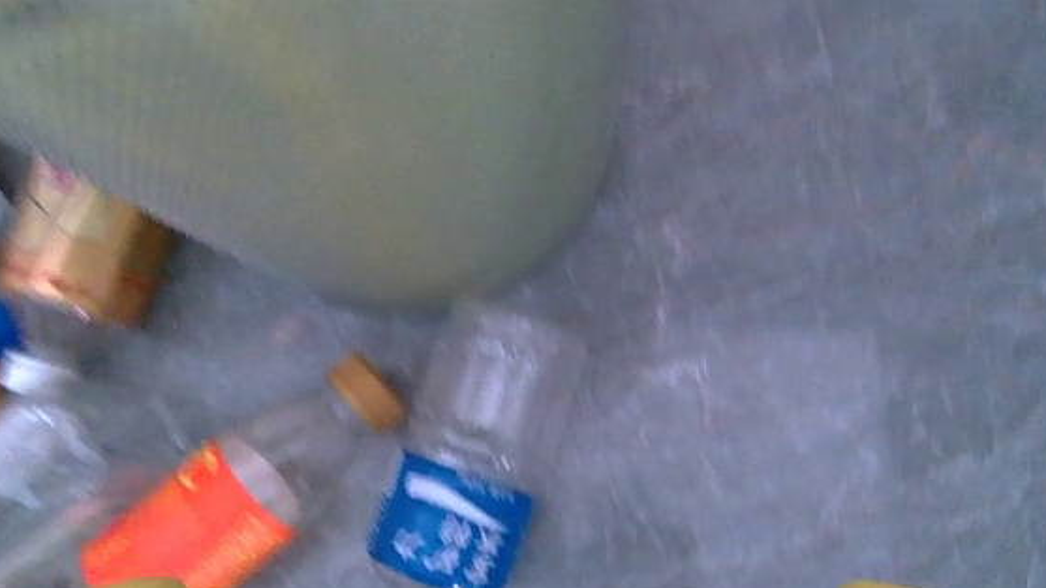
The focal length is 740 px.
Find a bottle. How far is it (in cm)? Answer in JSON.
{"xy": [504, 371], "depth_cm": 31.4}
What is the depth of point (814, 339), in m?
0.348
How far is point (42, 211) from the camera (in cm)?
35.2
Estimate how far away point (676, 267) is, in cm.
36.5
